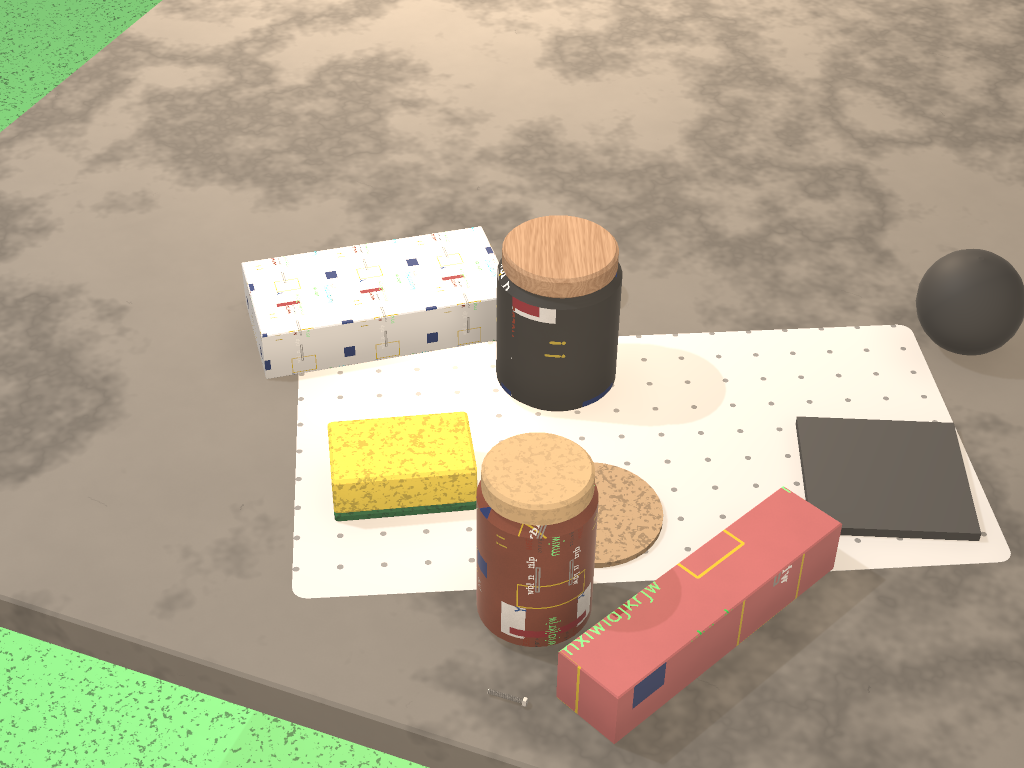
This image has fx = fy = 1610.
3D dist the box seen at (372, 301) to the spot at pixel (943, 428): 15.1 inches
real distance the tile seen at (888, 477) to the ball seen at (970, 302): 5.6 inches
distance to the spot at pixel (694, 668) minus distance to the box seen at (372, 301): -8.3 inches
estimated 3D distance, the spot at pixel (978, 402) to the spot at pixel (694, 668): 12.6 inches
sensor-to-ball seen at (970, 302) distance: 41.5 inches
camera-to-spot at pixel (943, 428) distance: 40.7 inches
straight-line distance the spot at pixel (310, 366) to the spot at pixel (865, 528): 14.9 inches
